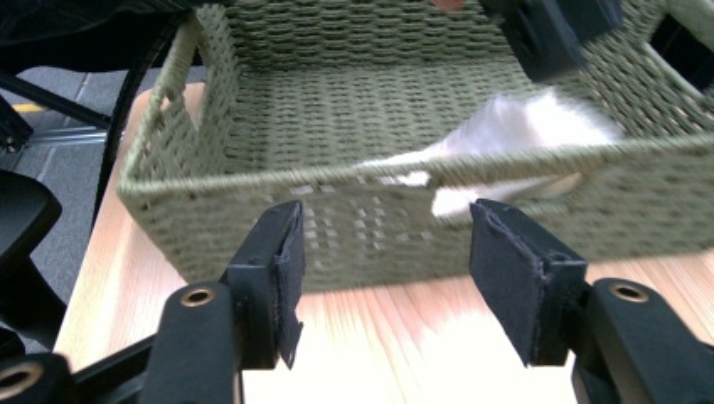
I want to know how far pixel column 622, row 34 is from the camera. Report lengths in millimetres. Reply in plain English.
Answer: It's 336 millimeters away.
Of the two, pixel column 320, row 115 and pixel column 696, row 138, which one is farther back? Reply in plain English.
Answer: Pixel column 320, row 115 is more distant.
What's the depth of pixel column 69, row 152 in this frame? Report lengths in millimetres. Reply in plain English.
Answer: Maybe 1196 millimeters.
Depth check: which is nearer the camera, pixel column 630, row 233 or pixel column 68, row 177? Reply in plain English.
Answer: Pixel column 630, row 233 is nearer the lens.
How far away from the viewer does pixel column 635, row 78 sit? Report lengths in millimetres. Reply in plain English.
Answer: Around 327 millimeters.
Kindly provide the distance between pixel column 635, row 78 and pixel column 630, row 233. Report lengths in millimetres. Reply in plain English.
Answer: The distance is about 173 millimeters.
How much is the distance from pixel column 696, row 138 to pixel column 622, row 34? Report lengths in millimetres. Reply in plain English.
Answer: Somewhere around 216 millimeters.
